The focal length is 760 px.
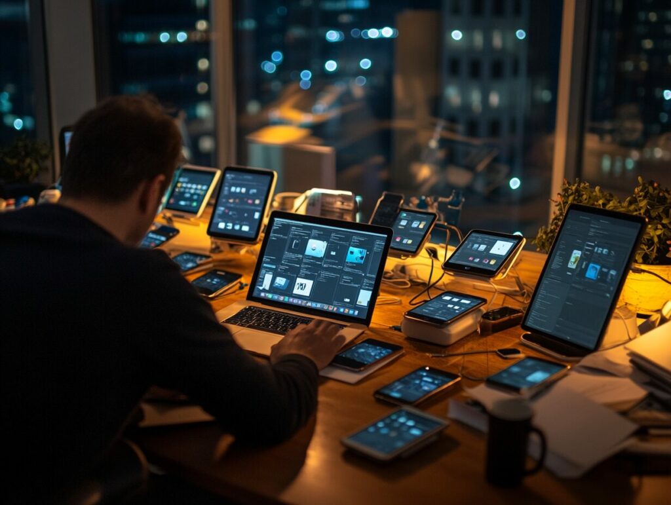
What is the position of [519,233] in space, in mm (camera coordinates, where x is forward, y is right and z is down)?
(2496, 608, -63)

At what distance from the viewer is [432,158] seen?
5.69m

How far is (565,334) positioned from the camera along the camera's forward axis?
206cm

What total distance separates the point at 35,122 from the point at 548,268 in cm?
376

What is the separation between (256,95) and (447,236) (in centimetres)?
264

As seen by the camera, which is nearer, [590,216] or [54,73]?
[590,216]

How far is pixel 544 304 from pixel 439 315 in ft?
0.97

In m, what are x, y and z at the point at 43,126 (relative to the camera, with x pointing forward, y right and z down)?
(4.77, -1.84, -0.80)

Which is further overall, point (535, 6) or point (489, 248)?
point (535, 6)

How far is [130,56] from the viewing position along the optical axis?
520 cm

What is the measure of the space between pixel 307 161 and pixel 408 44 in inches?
87.5

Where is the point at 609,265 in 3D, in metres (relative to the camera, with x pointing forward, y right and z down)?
(2.00, 0.72, 0.03)

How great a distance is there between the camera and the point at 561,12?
3379 millimetres

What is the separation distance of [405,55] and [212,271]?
3078mm

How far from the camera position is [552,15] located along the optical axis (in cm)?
371

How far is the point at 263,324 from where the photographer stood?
226cm

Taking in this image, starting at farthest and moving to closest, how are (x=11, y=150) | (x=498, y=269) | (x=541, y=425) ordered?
1. (x=11, y=150)
2. (x=498, y=269)
3. (x=541, y=425)

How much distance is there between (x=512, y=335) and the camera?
2.24m

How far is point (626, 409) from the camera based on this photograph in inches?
65.3

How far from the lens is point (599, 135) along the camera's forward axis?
3.85 meters

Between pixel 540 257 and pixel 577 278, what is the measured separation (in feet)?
3.07

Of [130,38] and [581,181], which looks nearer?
[581,181]

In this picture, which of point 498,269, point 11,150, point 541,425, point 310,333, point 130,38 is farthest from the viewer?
point 130,38
